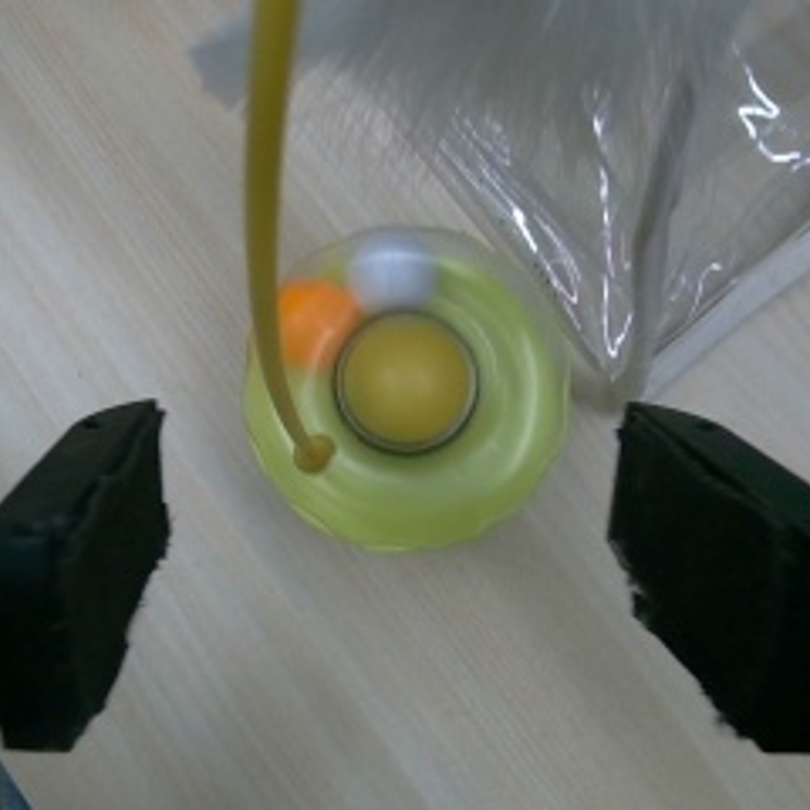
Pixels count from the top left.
Planning a pinch grasp: is the white ball at pixel [389, 268] narrower than the 1 centimetre finger gap? Answer: no
Calculate the distance from the white ball at pixel [389, 268] to the toy at pixel [406, 389]. Answer: 3.3 centimetres
depth from camera for the toy at pixel [406, 389] Answer: 18.0 centimetres
Estimate how far from the lens the orange ball at pixel [312, 312] is. Answer: 18.9 centimetres
